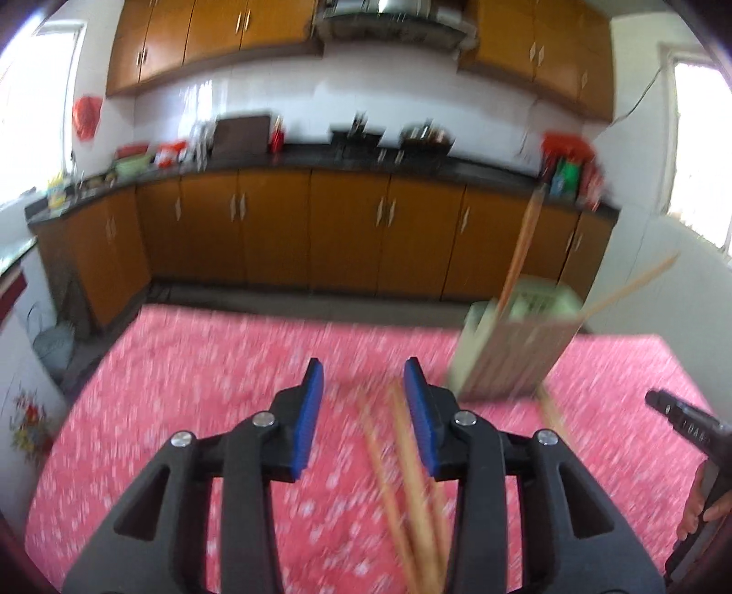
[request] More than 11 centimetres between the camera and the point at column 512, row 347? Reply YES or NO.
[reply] YES
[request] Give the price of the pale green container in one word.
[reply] Unknown
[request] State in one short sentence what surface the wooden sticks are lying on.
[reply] They are lying on a pink cloth with a white pattern.
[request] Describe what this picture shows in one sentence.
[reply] A gripper with blue-tipped fingers is held over a pink patterned cloth with wooden sticks and a pale green container on it, in a kitchen with brown cabinets, while a hand holds another black device at the right edge.
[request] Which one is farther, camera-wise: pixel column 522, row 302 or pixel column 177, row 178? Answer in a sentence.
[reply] Of pixel column 522, row 302 and pixel column 177, row 178, the more remote from the camera is pixel column 177, row 178.
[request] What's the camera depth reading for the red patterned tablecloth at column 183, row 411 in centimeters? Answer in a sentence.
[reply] The range from the camera to the red patterned tablecloth at column 183, row 411 is 23.8 centimetres.
